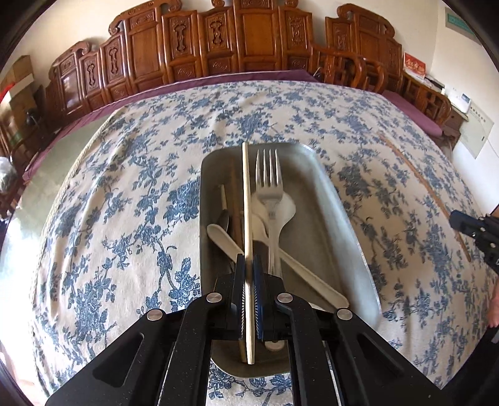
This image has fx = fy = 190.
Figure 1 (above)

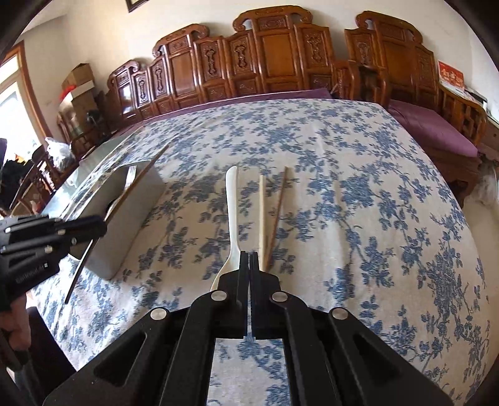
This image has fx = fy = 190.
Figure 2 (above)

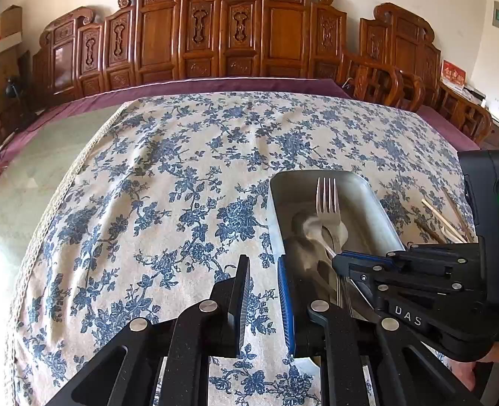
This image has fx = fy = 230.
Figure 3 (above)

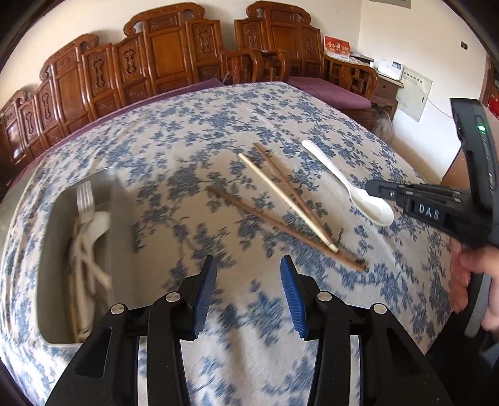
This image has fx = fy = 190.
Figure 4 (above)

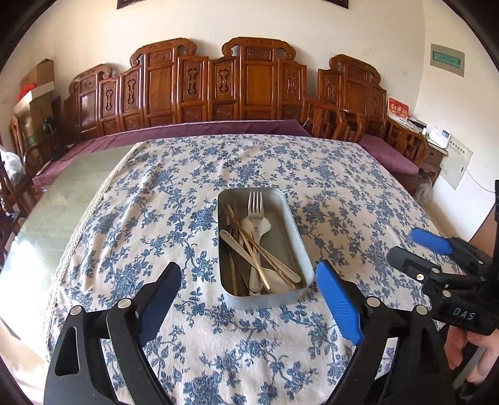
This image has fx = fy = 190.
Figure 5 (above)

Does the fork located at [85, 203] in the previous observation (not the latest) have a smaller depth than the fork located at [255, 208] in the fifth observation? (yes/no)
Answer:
yes
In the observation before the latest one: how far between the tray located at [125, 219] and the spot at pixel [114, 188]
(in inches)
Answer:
1.5
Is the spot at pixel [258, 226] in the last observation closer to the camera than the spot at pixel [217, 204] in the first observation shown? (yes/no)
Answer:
no
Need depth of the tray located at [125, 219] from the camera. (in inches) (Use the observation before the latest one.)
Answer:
7.4
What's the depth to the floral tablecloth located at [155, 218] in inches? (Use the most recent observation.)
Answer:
14.5
